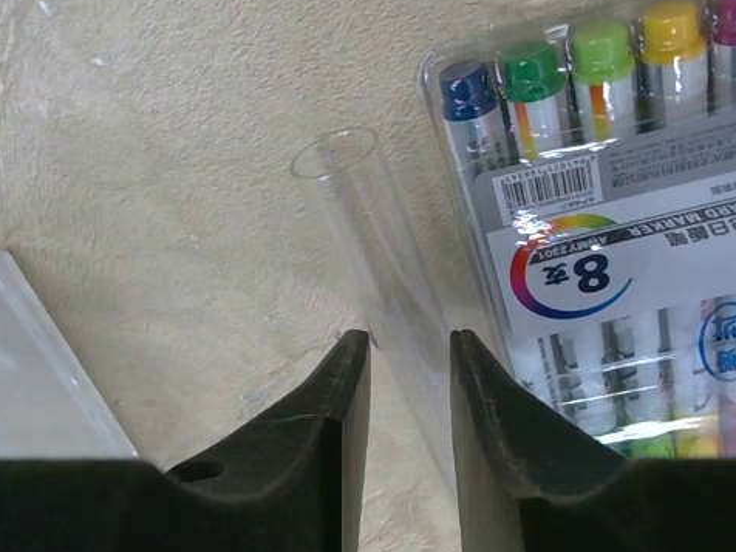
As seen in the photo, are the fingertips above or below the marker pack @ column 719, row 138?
below

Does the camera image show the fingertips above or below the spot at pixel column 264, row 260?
below

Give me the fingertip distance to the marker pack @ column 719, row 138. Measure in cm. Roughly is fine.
approximately 7 cm

